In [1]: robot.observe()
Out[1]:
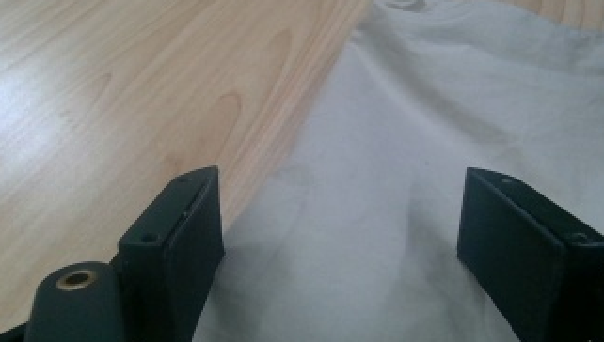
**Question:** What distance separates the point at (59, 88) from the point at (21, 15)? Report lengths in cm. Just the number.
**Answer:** 7

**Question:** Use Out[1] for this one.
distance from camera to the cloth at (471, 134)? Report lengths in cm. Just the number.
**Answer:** 16

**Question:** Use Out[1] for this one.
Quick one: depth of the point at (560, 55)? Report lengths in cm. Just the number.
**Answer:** 18

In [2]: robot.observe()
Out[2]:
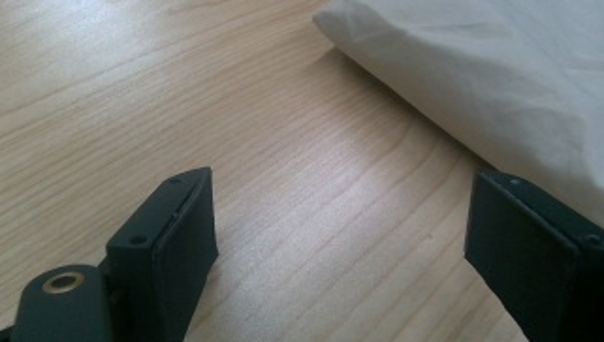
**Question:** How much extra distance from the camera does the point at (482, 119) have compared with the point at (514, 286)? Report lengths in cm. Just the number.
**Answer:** 3

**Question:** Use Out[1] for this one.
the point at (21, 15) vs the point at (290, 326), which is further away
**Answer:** point at (21, 15)

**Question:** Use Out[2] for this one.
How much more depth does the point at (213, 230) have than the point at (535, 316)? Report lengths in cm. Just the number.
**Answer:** 4

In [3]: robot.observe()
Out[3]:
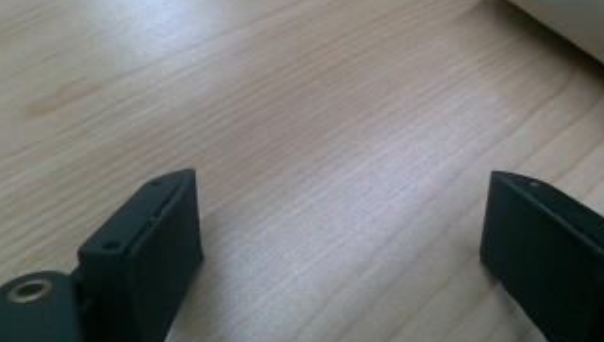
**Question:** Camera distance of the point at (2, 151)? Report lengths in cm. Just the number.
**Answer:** 12

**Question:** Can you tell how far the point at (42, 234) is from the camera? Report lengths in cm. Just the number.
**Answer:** 11

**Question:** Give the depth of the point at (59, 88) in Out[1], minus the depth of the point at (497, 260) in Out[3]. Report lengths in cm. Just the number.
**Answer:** 11

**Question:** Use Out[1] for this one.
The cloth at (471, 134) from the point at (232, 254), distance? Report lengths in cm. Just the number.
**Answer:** 10

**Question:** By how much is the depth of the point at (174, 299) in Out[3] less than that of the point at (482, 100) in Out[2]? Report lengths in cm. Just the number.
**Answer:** 3

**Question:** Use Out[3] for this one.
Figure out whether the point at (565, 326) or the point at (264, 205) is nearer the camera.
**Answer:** point at (565, 326)

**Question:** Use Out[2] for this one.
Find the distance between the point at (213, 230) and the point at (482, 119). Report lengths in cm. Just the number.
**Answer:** 8

